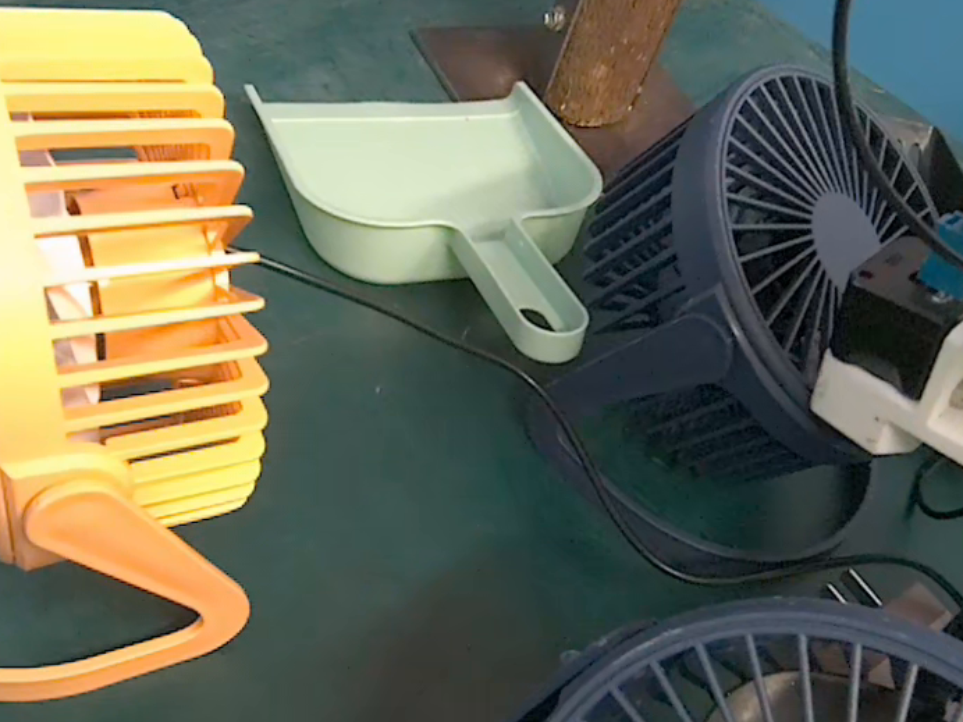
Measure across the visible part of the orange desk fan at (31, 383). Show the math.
Real size: about 15.9 cm
Edges: (4, 700), (64, 9)
Size in pixels = sqrt((64 - 4)^2 + (700 - 9)^2) = 694 px
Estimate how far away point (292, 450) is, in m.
0.307
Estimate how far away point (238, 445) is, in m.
0.225
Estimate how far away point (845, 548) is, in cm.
34.0
